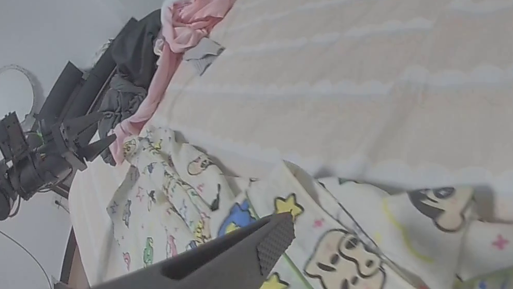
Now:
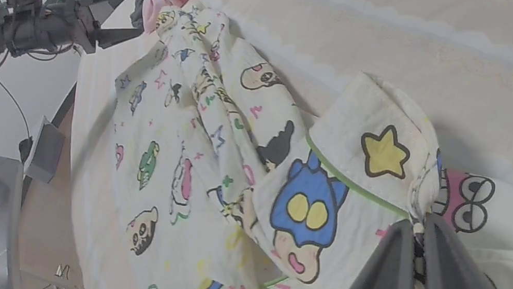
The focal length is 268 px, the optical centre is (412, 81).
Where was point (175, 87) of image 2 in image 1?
[151, 194]
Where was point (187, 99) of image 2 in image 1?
[161, 198]
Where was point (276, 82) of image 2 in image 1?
[209, 164]
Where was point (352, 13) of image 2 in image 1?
[251, 97]
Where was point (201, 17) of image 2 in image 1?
[154, 137]
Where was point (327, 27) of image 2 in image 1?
[237, 114]
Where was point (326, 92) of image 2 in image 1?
[242, 159]
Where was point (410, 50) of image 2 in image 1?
[285, 110]
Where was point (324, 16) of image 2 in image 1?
[234, 106]
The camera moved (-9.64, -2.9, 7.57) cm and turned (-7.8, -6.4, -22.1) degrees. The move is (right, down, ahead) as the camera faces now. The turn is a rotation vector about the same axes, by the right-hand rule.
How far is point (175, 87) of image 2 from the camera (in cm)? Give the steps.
Match in image 1: (151, 194)
Lens distortion: too large to triangulate
Estimated depth ≈ 21.1 cm
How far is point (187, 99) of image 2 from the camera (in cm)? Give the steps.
Match in image 1: (161, 198)
Lens distortion: too large to triangulate
Estimated depth ≈ 20.4 cm
